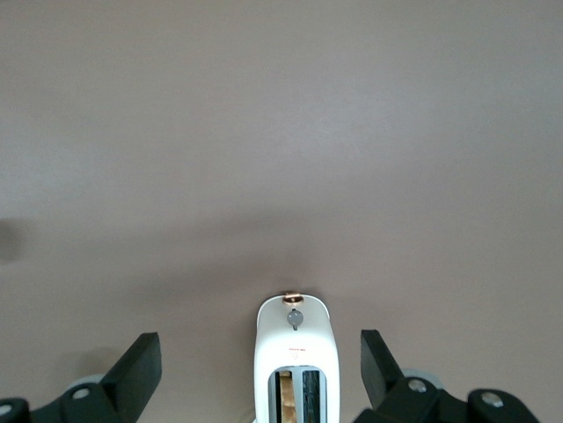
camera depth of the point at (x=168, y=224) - 638 mm
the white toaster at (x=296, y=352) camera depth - 505 mm
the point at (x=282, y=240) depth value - 639 mm
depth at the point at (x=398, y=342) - 665 mm
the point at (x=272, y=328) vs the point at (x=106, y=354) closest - the point at (x=272, y=328)
